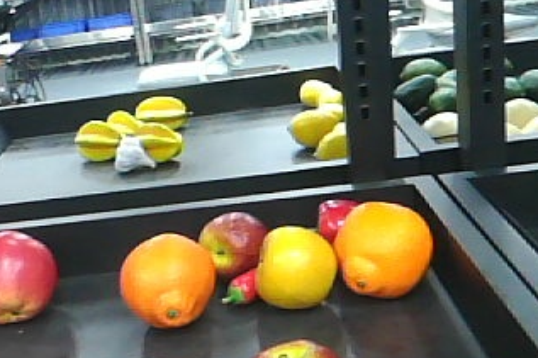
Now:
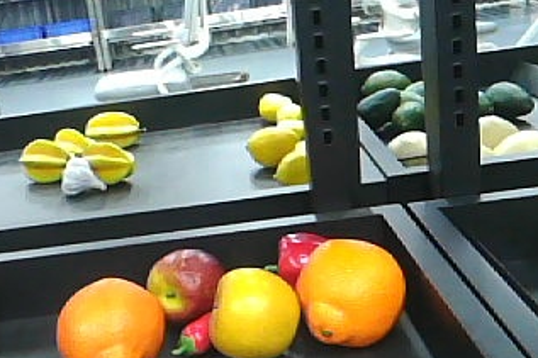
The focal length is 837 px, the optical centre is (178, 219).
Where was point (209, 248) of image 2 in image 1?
[254, 212]
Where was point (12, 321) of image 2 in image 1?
[76, 277]
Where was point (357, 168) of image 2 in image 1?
[391, 144]
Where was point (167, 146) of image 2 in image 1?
[211, 129]
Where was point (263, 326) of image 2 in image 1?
[304, 277]
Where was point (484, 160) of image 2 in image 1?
[511, 137]
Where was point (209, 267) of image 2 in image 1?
[255, 227]
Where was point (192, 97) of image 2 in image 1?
[235, 83]
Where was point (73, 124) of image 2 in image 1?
[124, 108]
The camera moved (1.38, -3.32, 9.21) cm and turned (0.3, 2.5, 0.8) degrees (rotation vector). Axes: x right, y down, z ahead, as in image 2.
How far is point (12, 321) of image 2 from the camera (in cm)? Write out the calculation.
Same point in image 1: (76, 277)
Lens distortion: small
With the camera's turn undone = (76, 277) rotated by (-0.3, -2.5, -0.8) degrees = (40, 283)
Shift in y = 283 - 321 = -38 px
Pixels from centre = 283 - 219 = 64 px
Depth = (focal length * move down - pixels from centre * move ahead) / shift = (837 * (-3.32) - 64 * 9.21) / (-38) = (-2778.84 - 589.44) / (-38) = -3368.28 / (-38) = 88.6 cm
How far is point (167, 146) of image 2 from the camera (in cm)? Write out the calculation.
Same point in image 1: (211, 129)
Lens distortion: small
With the camera's turn undone = (211, 129) rotated by (-0.3, -2.5, -0.8) degrees = (173, 133)
Shift in y = 133 - 146 = -13 px
Pixels from centre = 133 - 219 = -86 px
Depth = (focal length * move down - pixels from centre * move ahead) / shift = (837 * (-3.32) - (-86) * 9.21) / (-13) = (-2778.84 - (-792.06)) / (-13) = -1986.78 / (-13) = 152.8 cm
